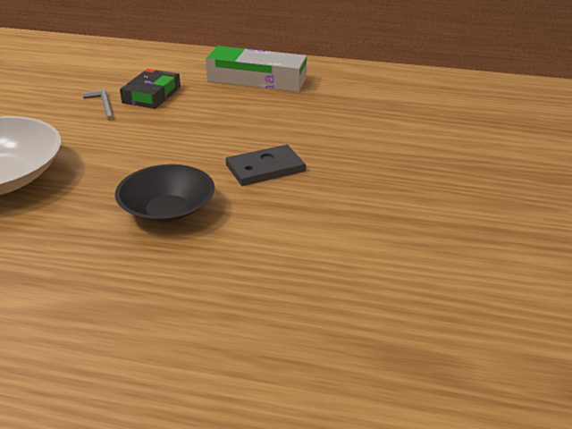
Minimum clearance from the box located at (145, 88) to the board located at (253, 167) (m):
0.143
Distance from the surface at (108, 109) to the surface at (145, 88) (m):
0.047
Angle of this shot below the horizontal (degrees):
36
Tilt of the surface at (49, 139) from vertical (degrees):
36
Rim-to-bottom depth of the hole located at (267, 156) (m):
0.003
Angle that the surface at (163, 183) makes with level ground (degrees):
40
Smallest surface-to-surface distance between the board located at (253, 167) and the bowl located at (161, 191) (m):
0.033
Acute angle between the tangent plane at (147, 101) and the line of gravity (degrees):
0
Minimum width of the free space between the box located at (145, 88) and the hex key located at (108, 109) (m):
0.013
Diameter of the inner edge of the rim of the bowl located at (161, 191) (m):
0.074
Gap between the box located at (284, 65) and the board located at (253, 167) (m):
0.138
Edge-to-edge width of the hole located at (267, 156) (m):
0.013
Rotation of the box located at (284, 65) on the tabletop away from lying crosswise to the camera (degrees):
14
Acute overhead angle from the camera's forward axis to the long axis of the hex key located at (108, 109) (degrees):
20
